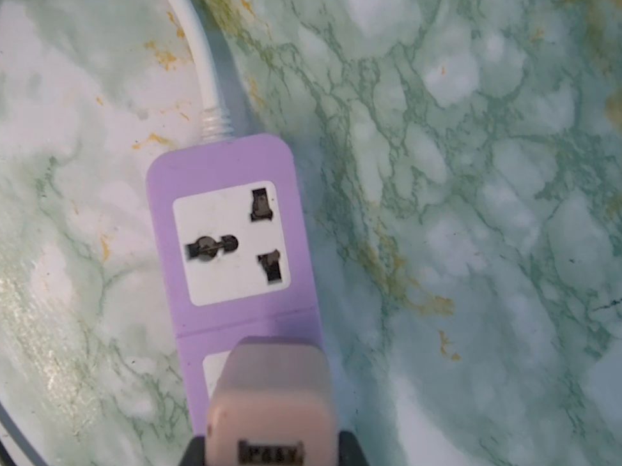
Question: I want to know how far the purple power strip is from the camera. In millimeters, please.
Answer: 137mm

